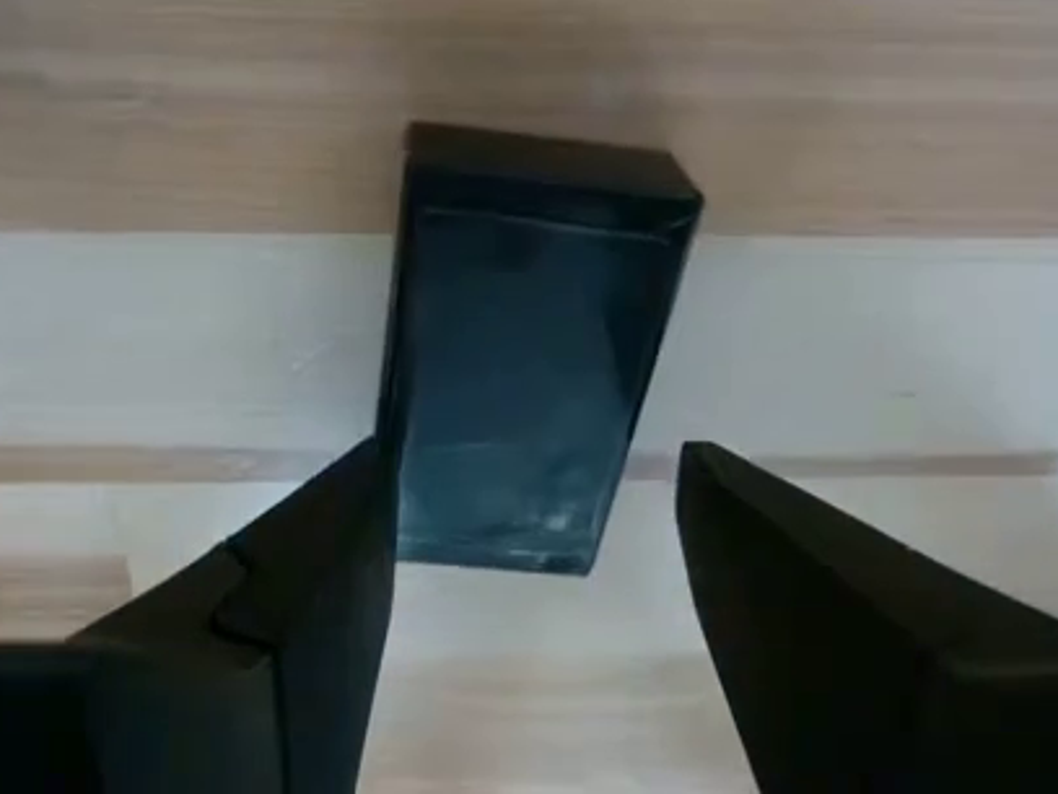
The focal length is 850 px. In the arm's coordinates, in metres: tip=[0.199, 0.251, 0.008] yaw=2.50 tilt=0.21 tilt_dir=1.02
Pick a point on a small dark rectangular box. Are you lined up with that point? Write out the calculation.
Small dark rectangular box: at (535, 341)
Going straight down, the gripper lands at: (538, 458)
Gap right in the picture: about -0.001 m
Gap up in the picture: about 0.018 m
Picture right, in the arm's axes = (cos(yaw), sin(yaw)) = (cos(2.50), sin(2.50)) = (-0.801, 0.598)
Picture up, in the arm's axes = (-sin(yaw), cos(yaw)) = (-0.598, -0.801)
Move = gap right * picture right + gap up * picture up = -0.001 * (-0.801, 0.598) + 0.018 * (-0.598, -0.801) = (-0.010, -0.015) m
Goal = tip + move = (0.199, 0.251) + (-0.010, -0.015) = (0.189, 0.236) m
Length of the move = sqrt((-0.010)^2 + (-0.015)^2) = 0.018 m
Lined up (within 0.02 m)? 0.018 < 0.02, so yes
